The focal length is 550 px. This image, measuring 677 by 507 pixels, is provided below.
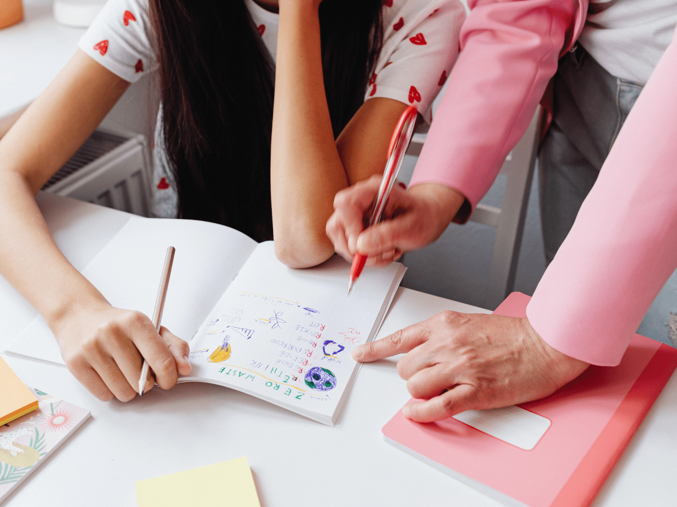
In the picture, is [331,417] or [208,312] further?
[208,312]

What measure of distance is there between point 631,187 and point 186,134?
682 mm

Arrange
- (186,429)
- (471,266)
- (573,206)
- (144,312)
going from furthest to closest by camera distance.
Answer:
(471,266), (573,206), (144,312), (186,429)

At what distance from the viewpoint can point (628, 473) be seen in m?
0.46

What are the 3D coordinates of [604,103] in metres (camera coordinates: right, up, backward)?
(0.38, 0.21, -0.80)

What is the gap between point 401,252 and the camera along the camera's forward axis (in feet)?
2.22

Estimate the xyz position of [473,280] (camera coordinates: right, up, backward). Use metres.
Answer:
(0.42, -0.08, -1.72)

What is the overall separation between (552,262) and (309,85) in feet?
1.36

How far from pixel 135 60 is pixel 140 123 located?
0.53 meters

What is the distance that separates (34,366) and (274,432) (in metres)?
0.27

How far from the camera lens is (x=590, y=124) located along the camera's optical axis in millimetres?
845

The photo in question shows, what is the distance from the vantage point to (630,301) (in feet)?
1.64

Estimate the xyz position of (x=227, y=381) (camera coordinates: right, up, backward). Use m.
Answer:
(-0.10, -0.12, -0.52)

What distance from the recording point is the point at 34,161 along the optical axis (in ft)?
2.54

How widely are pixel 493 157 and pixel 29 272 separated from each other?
1.95 feet

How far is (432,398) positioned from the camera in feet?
1.65

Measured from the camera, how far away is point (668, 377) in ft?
1.75

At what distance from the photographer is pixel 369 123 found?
800 mm

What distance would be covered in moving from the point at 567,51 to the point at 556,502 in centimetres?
63

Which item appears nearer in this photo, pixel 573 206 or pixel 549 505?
pixel 549 505

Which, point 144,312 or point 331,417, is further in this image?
point 144,312

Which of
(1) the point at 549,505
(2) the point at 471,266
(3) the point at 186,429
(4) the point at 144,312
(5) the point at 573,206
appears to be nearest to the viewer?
(1) the point at 549,505

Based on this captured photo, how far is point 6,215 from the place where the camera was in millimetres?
701
